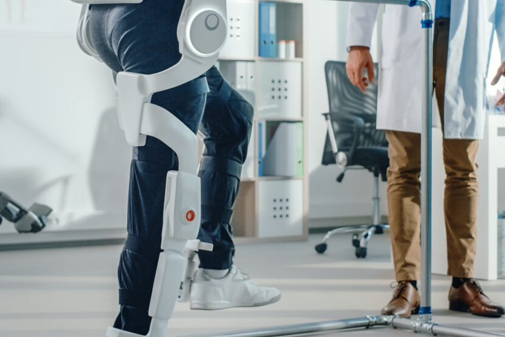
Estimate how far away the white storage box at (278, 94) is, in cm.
531.2
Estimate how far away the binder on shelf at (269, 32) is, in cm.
530.1
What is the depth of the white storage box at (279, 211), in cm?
530.9
